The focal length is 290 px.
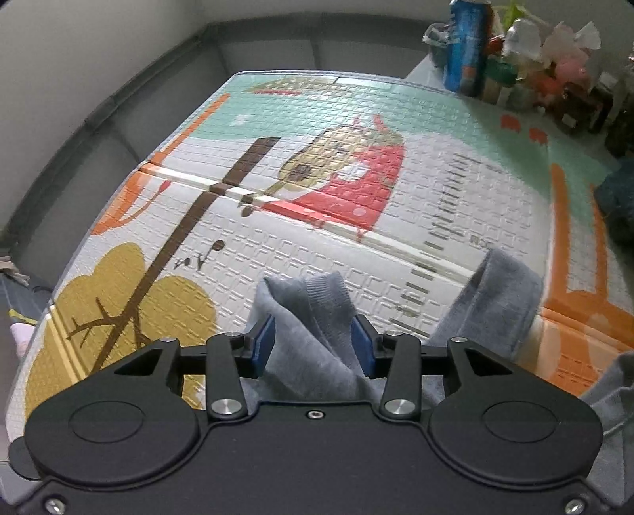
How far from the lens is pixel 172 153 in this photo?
408mm

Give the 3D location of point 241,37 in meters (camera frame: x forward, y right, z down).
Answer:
(1.212, -0.371, -1.096)

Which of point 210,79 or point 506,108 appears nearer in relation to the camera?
point 506,108

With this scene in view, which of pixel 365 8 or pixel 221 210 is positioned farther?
pixel 365 8

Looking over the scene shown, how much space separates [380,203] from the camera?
280 millimetres

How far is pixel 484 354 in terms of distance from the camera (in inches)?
2.87

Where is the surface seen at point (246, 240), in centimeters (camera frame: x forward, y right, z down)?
(27.2, -6.3, -0.9)

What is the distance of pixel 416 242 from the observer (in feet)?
0.812

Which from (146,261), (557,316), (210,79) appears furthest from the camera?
(210,79)

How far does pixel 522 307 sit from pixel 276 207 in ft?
0.766

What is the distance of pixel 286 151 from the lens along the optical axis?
344mm

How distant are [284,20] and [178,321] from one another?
1.373m

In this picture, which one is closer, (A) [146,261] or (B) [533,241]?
(B) [533,241]

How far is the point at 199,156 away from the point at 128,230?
5.58 inches

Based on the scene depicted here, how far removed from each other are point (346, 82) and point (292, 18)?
99.8 cm

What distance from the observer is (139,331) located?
0.245 m

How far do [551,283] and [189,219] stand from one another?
0.374m

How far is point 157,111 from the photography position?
114.3 centimetres

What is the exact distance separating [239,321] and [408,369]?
7.22 inches

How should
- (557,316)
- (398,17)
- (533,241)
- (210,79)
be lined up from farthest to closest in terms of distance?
(210,79), (398,17), (533,241), (557,316)

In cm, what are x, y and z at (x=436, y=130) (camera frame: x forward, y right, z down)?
(32.3, 15.0, -14.6)

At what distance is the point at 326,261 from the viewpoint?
246 millimetres

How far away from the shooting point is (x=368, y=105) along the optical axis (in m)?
0.368
